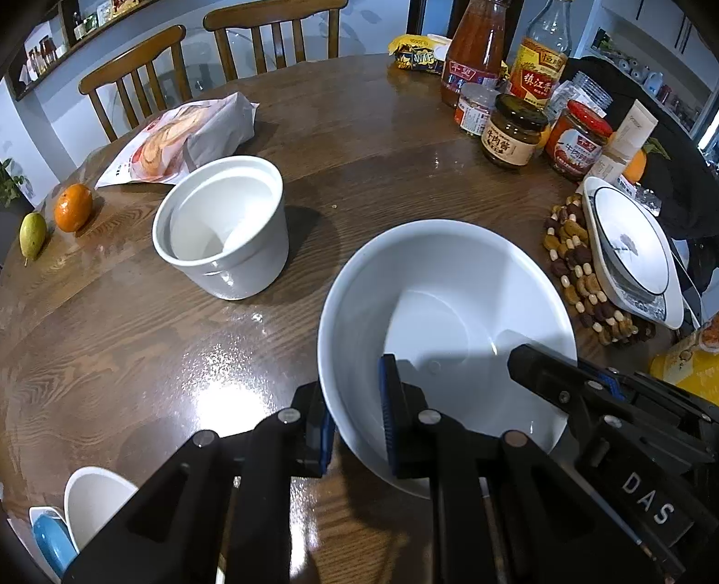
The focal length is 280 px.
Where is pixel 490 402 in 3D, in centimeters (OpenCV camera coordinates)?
(6.9, 5.8, 12.8)

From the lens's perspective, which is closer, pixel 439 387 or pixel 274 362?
pixel 439 387

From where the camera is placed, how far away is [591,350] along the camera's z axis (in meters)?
0.172

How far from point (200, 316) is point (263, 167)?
11.1 centimetres

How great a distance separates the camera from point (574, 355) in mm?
99

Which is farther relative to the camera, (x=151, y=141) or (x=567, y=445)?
(x=151, y=141)

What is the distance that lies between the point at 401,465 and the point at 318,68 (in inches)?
20.82

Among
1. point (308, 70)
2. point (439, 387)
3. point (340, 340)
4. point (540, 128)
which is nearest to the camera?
point (340, 340)

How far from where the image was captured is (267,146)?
25.9 cm

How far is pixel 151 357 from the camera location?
0.162 metres

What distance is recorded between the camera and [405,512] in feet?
0.419

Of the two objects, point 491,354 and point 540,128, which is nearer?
point 491,354

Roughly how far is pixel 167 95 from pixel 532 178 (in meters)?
1.309

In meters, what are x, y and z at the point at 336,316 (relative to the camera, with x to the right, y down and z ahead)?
(-0.008, 0.009, 0.099)

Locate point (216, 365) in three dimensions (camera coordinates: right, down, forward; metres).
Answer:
(-0.094, 0.048, 0.163)

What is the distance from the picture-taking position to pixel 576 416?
65 mm

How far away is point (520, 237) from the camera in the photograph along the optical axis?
0.217m

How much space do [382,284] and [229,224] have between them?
0.130m

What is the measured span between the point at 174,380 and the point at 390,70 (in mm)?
515

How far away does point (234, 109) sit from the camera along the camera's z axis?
208 mm

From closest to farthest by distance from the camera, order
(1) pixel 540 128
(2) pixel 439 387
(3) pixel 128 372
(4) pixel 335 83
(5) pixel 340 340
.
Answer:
(5) pixel 340 340
(2) pixel 439 387
(3) pixel 128 372
(1) pixel 540 128
(4) pixel 335 83

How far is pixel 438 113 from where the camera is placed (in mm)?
301

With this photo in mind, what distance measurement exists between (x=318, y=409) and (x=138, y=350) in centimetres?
17.4
